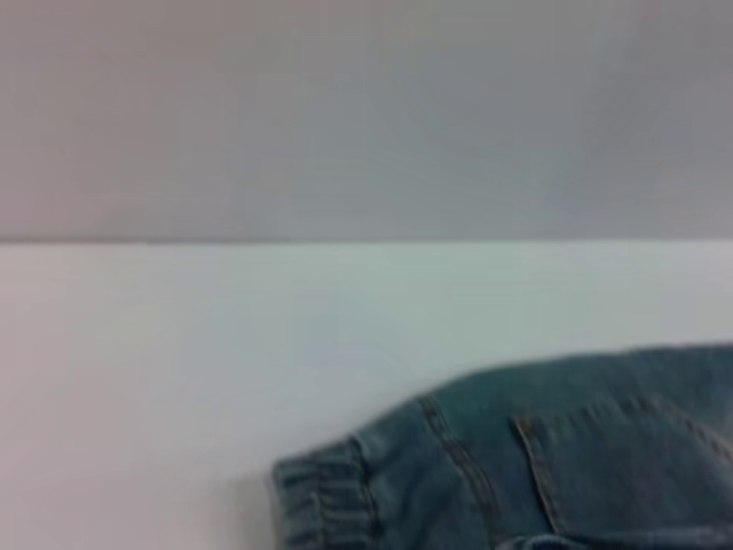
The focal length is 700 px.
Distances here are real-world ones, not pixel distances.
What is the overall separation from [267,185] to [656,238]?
303mm

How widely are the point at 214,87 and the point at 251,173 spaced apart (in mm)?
60

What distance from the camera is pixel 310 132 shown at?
40.9 centimetres

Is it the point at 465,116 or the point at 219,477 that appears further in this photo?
the point at 465,116

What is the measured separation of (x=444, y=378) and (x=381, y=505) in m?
0.099

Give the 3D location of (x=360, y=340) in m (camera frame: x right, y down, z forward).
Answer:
(0.001, 0.036, 0.401)

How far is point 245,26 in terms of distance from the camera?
1.173ft

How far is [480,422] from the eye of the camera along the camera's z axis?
0.351 metres

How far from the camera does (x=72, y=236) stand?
0.429 meters

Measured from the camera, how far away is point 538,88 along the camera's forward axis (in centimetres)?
42.0

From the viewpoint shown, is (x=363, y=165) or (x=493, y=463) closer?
(x=493, y=463)

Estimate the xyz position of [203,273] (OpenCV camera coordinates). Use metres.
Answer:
(-0.095, -0.003, 0.430)

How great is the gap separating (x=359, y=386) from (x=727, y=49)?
1.005ft

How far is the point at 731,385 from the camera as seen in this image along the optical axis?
417 mm

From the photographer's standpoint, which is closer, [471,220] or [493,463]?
[493,463]

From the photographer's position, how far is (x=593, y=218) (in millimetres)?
506

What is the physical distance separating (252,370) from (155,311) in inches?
2.79

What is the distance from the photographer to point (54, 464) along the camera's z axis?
0.318m

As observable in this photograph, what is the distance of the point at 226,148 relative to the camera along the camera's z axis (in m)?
0.405

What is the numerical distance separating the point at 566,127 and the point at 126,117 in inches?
10.44

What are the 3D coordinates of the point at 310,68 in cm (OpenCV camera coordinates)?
(-2.5, -11.5, 38.1)
